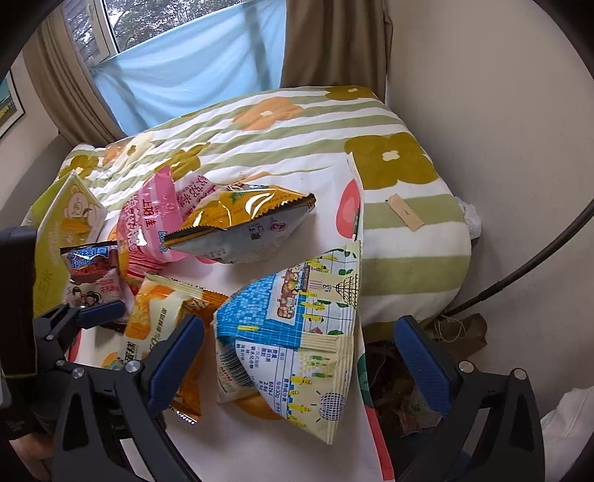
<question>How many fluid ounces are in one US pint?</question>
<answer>16 US fluid ounces</answer>
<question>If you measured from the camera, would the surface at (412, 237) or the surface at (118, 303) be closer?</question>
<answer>surface at (118, 303)</answer>
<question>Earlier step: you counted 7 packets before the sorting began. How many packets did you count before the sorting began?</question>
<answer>You counted 7 packets before the sorting began.</answer>
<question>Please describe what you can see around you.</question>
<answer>Several colourful snack-style packets lie together on a pale surface in front of a bed with a striped, flowered cover. Behind the bed, a light blue cloth hangs across the lower part of a window with brown curtains at the sides. A plain pale wall is on the right.</answer>
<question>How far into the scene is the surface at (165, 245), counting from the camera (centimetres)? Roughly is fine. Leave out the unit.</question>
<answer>15</answer>
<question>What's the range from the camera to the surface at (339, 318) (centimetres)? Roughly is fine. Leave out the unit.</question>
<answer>12</answer>
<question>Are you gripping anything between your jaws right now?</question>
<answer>No, nothing is gripped.</answer>
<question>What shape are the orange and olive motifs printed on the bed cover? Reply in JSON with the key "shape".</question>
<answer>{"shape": "flower"}</answer>
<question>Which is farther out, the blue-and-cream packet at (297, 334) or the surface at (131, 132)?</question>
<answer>surface at (131, 132)</answer>
